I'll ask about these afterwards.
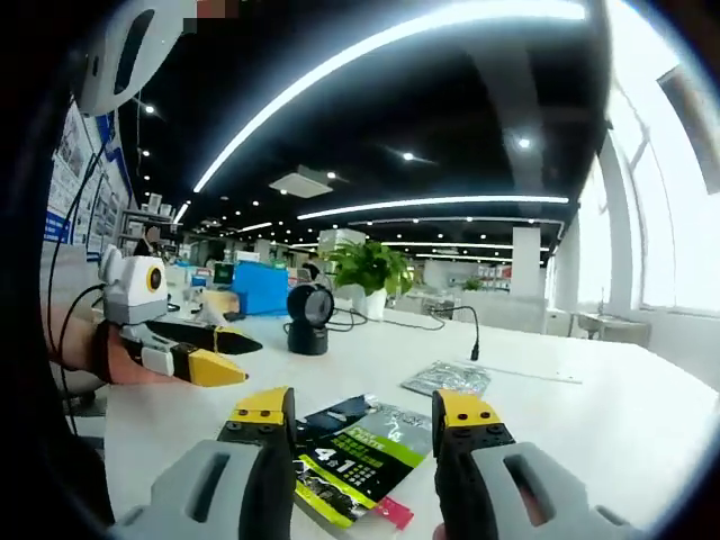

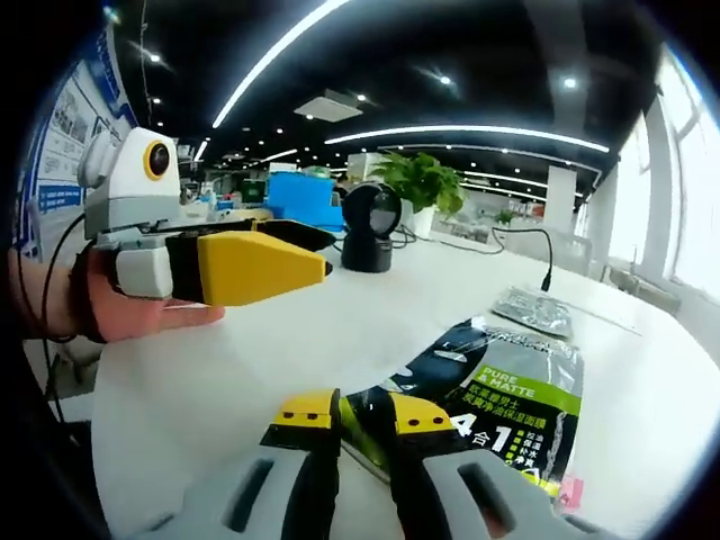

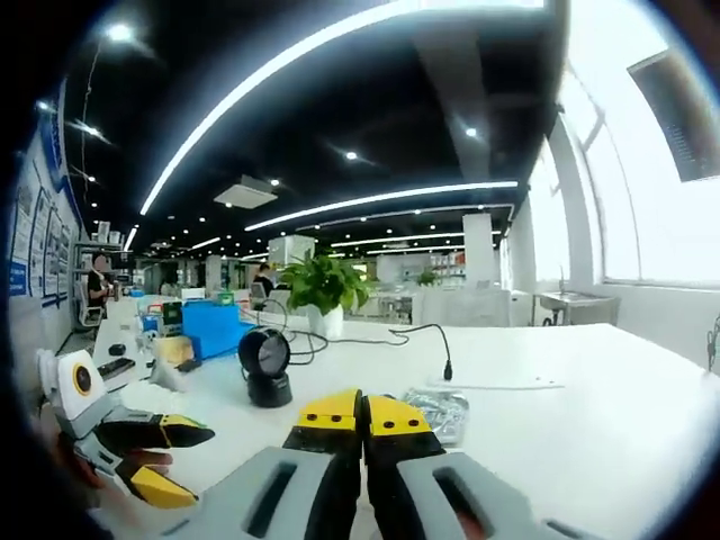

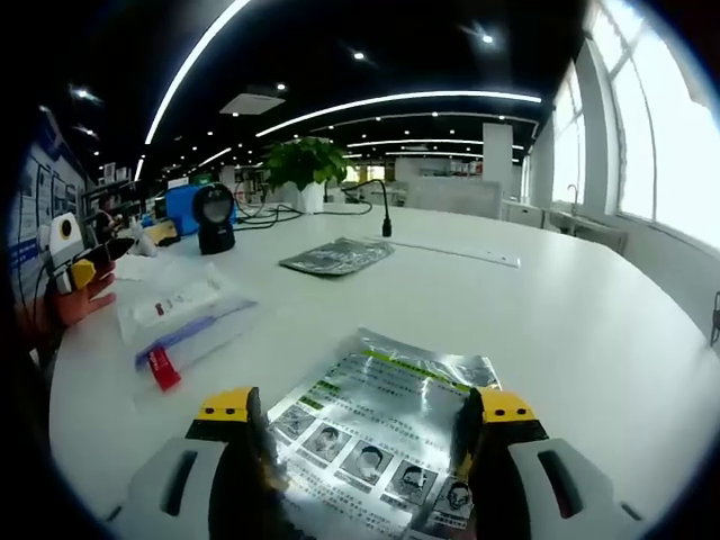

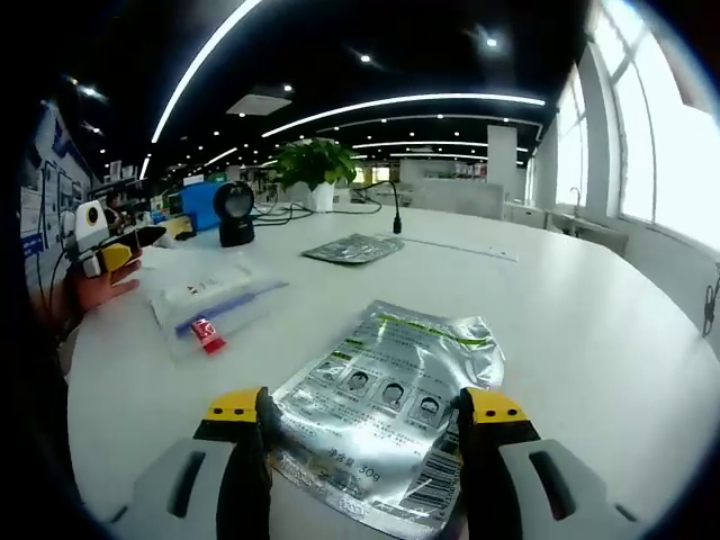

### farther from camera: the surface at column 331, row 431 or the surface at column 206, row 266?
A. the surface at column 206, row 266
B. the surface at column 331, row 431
A.

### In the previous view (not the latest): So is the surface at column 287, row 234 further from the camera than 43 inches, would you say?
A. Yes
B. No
B.

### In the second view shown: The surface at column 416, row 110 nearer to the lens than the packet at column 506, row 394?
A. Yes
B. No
B.

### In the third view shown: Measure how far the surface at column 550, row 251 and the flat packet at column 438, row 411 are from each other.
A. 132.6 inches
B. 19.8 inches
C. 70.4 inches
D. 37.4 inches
A.

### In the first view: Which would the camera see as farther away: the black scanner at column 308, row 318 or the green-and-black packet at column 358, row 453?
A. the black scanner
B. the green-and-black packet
A.

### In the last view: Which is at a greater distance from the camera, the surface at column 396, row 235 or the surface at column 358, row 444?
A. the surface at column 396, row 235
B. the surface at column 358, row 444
A.

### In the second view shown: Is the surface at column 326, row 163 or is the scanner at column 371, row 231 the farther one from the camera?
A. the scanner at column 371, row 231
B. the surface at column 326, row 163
B.

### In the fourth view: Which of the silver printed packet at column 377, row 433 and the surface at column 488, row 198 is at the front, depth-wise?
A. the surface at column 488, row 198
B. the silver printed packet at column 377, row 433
B.

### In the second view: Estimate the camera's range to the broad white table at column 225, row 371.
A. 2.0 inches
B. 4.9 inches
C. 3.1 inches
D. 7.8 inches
B.

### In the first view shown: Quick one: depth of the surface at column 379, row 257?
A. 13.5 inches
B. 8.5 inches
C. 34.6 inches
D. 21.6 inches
C.

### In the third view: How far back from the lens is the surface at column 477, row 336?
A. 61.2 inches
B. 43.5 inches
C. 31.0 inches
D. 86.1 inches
C.

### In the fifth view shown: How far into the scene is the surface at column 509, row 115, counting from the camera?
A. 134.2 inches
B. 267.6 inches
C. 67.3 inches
A.

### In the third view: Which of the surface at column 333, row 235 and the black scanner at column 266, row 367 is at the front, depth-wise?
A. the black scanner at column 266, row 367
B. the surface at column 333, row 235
A.

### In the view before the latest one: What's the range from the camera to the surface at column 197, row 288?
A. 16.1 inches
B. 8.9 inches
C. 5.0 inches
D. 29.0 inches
B.

